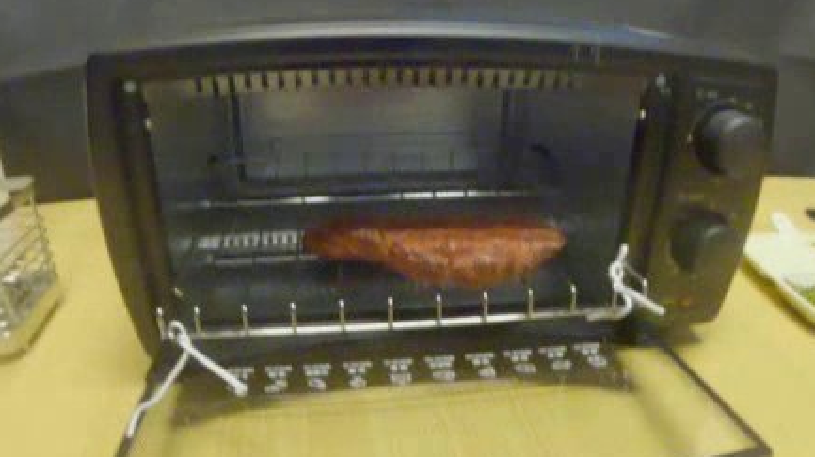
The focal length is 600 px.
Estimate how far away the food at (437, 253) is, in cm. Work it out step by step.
Actual size ~ 13.4 cm
Opposite edges: (315, 256), (560, 251)
Size in the image = sqrt((560 - 315)**2 + (256 - 251)**2) = 245 px
Distance = focal length * actual size / size in the image = 600 * 13.4 / 245 = 32.8 cm
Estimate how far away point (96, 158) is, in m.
0.255
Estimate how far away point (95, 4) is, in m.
0.501
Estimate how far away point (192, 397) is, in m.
0.319
